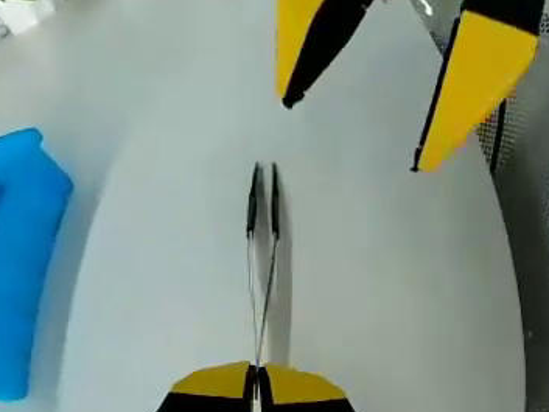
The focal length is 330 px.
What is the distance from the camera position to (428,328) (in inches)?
5.05

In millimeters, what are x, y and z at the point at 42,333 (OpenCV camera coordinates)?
(-136, 77, 149)

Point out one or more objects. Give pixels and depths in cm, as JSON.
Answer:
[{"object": "tweezers", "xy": [274, 207], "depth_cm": 16.7}]

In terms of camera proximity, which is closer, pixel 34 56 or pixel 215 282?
pixel 215 282

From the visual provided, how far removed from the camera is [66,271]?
16.7 centimetres

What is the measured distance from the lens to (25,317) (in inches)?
5.62

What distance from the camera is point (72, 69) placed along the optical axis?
0.935 feet

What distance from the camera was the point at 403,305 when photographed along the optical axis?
135 millimetres

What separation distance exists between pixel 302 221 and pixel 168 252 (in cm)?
7.1

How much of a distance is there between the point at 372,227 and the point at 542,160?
12.9cm

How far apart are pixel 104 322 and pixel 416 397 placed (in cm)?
15.5

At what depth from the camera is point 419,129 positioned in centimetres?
17.9

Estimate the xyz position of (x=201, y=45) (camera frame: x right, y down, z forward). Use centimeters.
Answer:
(-6.1, -13.7, 25.2)

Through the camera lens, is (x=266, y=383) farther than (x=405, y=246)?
No

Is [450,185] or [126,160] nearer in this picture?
[450,185]

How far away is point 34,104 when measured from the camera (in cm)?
26.8

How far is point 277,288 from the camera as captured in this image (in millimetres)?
148

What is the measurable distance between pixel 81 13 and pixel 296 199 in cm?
47.5
